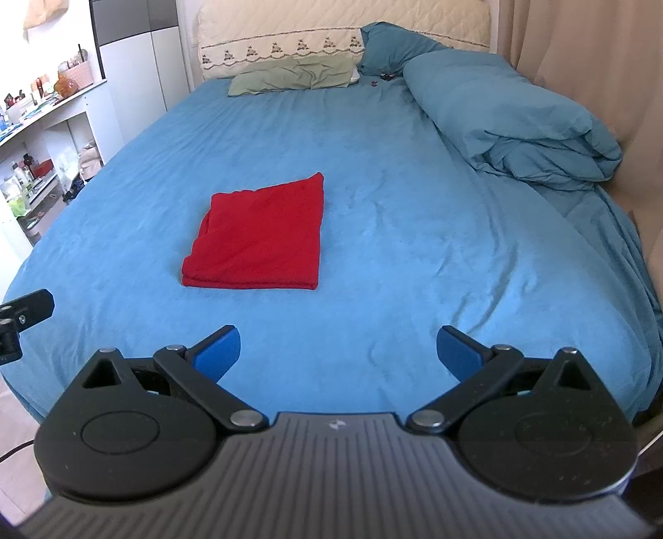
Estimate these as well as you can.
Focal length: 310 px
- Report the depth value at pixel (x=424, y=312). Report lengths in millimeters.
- About 473 millimeters.
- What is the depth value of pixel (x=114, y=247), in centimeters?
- About 60.9 centimeters.
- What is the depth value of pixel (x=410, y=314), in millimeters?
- Depth: 472 millimeters.
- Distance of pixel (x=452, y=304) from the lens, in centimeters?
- 48.4 centimeters, roughly.
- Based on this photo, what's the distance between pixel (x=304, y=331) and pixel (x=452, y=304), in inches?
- Around 9.6 inches.
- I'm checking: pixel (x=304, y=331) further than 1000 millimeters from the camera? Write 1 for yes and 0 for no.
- 0
